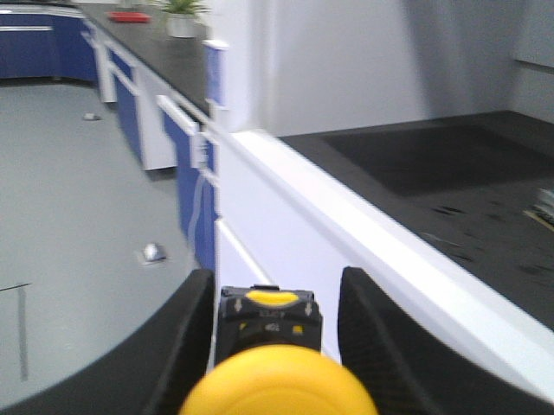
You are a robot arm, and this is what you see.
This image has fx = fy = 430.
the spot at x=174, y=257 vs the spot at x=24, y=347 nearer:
the spot at x=24, y=347
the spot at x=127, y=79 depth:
2.43 m
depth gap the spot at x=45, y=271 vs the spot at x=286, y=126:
0.94 m
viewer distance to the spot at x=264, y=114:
0.80 m
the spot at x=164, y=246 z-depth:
1.98 m
